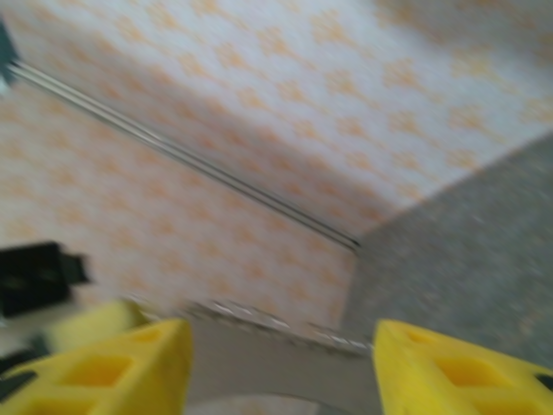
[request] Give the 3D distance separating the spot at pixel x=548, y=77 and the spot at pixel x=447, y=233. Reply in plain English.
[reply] The spot at pixel x=548, y=77 and the spot at pixel x=447, y=233 are 10.5 inches apart.
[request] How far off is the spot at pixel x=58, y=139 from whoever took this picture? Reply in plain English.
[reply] Looking through the camera, the spot at pixel x=58, y=139 is about 32.5 inches away.
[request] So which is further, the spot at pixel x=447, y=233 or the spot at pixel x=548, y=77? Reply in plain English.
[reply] When the spot at pixel x=447, y=233 and the spot at pixel x=548, y=77 are compared by camera distance, the farther is the spot at pixel x=447, y=233.
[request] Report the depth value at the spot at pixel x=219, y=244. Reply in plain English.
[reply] Seen from the camera, the spot at pixel x=219, y=244 lies at a depth of 34.1 inches.
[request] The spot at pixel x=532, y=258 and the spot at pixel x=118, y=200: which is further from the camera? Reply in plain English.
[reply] Between the spot at pixel x=532, y=258 and the spot at pixel x=118, y=200, the one lying at greater depth is the spot at pixel x=118, y=200.
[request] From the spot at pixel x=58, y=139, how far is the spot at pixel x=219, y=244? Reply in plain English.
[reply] Measured in 3D, the distance from the spot at pixel x=58, y=139 to the spot at pixel x=219, y=244 is 17.9 inches.
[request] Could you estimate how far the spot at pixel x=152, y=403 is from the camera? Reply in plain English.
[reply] The camera is separated from the spot at pixel x=152, y=403 by 2.7 inches.
